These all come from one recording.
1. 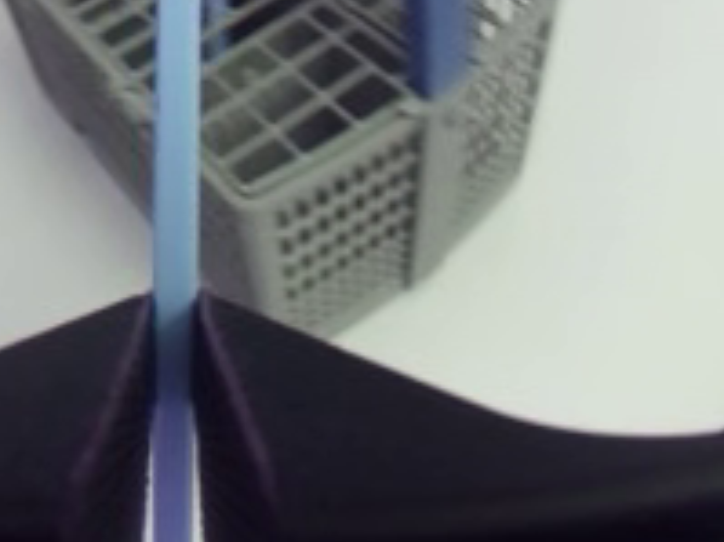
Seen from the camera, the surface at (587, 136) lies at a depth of 38.8 centimeters.
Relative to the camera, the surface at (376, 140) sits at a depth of 23.9 centimeters.
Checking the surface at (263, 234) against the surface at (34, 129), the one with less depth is the surface at (263, 234).
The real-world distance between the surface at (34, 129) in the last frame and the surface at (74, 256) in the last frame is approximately 8.5 centimeters.
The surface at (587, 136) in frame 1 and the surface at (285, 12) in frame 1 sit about 18.1 centimeters from each other.
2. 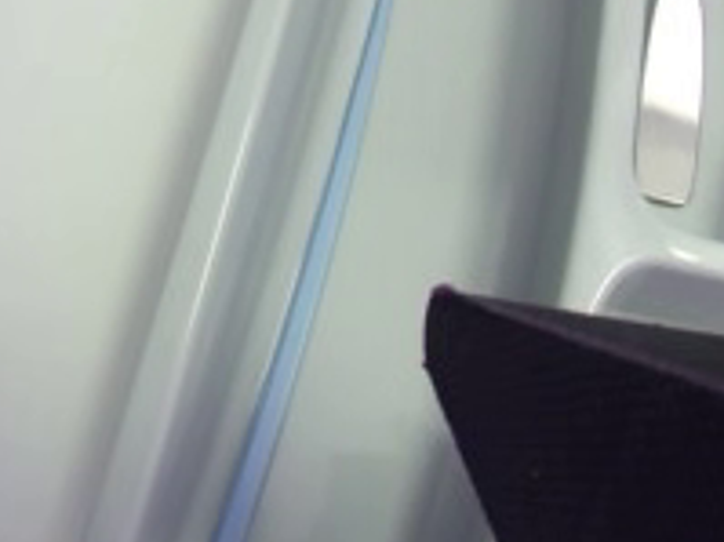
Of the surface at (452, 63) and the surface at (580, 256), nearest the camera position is the surface at (580, 256).
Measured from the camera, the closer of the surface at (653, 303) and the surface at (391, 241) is the surface at (653, 303).
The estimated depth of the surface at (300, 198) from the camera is 22.0 centimeters.
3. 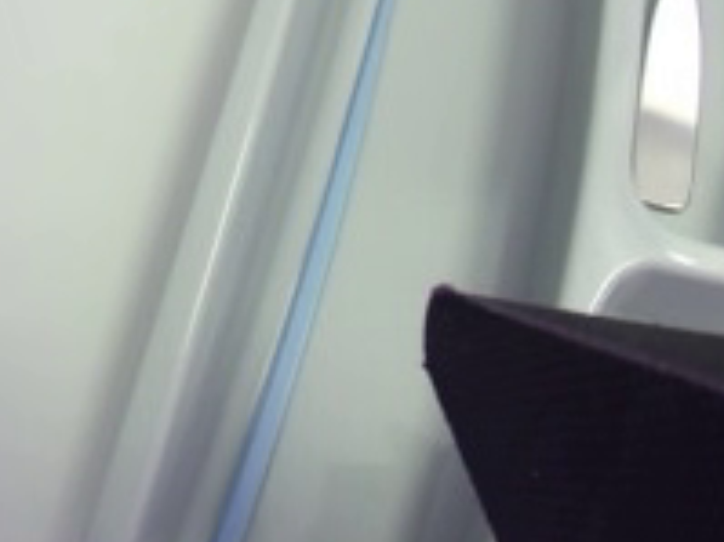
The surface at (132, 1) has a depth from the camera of 24.8 centimeters.
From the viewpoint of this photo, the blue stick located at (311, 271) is 22.0 centimeters away.
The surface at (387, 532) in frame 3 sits 20.2 centimeters from the camera.
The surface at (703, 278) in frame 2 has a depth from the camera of 17.3 centimeters.
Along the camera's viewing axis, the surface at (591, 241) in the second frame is 17.2 centimeters out.
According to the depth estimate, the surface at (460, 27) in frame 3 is 23.9 centimeters from the camera.
